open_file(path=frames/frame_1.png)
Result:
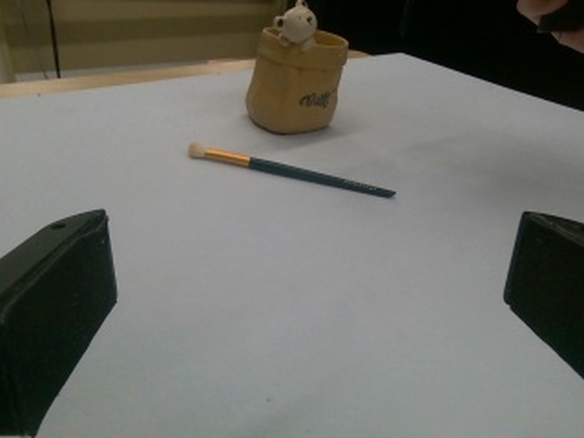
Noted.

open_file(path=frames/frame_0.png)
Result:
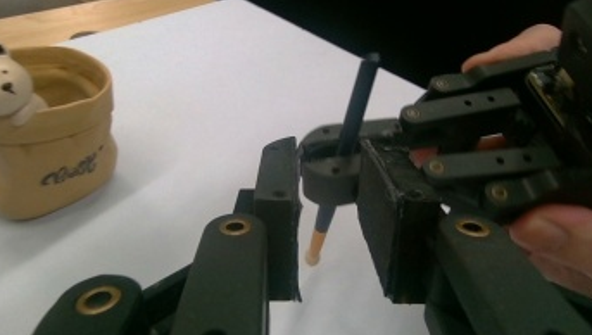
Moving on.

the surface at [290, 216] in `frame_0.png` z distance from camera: 8.0 cm
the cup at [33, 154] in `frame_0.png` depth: 19.6 cm
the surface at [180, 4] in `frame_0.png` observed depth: 55.2 cm
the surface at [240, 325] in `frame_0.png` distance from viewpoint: 5.1 cm
